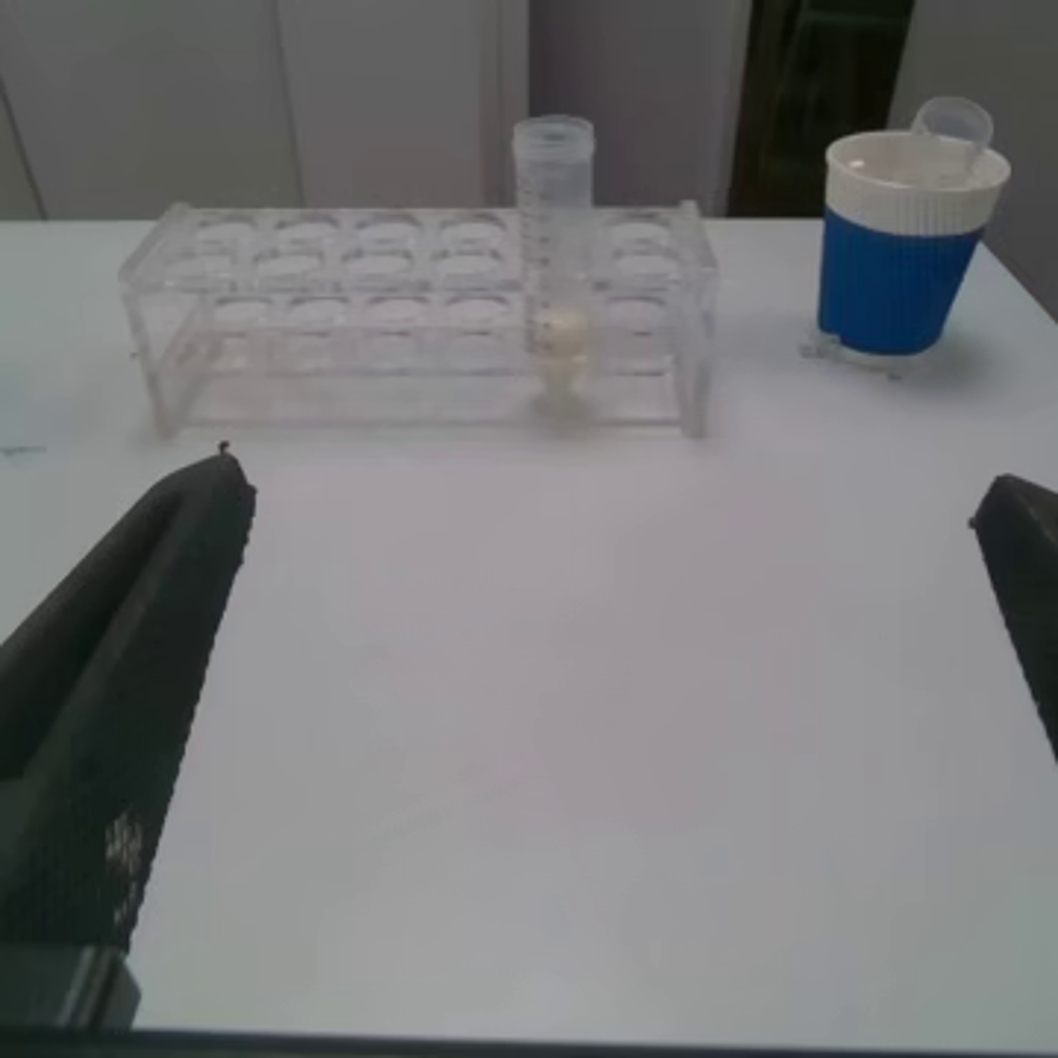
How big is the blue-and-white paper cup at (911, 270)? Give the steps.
True size: about 10.1 cm
Opposite edges: (907, 355), (920, 132)
Size in the image = sqrt((920 - 907)^2 + (355 - 132)^2) = 223 px
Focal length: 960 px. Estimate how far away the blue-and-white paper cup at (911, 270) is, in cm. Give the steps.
Distance from the camera = focal length * true size / size in the image = 960 * 10.1 / 223 = 43.5 cm
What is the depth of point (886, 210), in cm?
40.5
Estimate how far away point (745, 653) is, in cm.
31.2
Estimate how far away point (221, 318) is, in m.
0.395
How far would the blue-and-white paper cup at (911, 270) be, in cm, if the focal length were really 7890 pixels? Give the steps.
Distance from the camera = focal length * true size / size in the image = 7890 * 10.1 / 223 = 357.3 cm
